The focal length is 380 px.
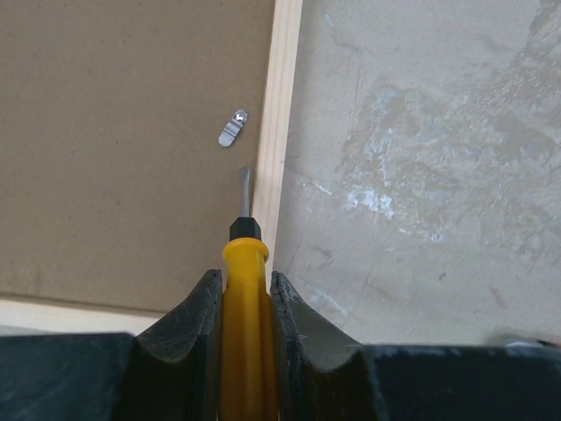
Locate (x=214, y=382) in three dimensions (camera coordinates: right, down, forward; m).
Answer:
(-0.015, 0.039, 0.085)

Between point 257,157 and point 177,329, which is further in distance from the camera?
point 257,157

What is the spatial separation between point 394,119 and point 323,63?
0.174 ft

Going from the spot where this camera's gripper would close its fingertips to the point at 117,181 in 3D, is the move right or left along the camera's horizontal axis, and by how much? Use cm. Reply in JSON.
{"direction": "left", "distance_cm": 8.0}

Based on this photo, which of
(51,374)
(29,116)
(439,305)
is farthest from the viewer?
(439,305)

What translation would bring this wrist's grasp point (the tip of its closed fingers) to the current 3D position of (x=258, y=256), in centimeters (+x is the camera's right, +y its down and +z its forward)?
(0.3, -1.0, 0.0)

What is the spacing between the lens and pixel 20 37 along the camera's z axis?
0.20 meters

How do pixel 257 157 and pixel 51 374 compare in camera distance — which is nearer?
pixel 51 374

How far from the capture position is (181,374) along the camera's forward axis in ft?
0.17

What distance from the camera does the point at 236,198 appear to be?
0.700 feet

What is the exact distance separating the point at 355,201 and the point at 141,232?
0.12 meters

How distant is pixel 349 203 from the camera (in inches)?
9.00

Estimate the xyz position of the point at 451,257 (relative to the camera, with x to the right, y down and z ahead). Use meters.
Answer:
(0.101, 0.028, 0.232)

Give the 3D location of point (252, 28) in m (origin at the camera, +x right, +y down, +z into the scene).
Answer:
(-0.016, -0.102, 0.213)

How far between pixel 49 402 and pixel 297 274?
0.664 ft

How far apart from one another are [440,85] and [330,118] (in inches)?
2.66

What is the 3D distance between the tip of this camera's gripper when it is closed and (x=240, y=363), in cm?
4.3

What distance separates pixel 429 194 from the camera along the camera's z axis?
0.23m

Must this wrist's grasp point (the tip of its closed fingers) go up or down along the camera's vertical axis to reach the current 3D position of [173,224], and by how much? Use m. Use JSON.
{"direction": "up", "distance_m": 0.020}

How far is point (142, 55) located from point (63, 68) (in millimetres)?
46

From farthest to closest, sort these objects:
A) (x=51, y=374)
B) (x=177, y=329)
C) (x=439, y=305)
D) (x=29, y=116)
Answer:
(x=439, y=305) → (x=29, y=116) → (x=177, y=329) → (x=51, y=374)

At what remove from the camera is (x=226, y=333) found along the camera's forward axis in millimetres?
117

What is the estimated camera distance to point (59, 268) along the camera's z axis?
0.21 meters

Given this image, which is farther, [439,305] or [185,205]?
[439,305]

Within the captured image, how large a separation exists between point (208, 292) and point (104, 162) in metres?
0.13

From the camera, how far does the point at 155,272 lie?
211 millimetres

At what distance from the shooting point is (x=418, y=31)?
22.9 cm
